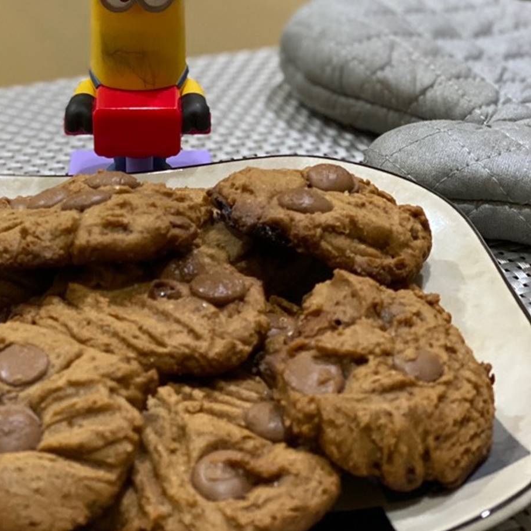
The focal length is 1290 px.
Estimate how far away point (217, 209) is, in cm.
32.0
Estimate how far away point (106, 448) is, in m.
0.258
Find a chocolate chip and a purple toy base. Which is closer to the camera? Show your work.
Chocolate chip: at (9, 430), depth ≈ 26.1 cm
Purple toy base: at (103, 163), depth ≈ 41.2 cm
Compare the depths: 26.1 < 41.2
Closer: chocolate chip
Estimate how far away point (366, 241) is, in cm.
30.8
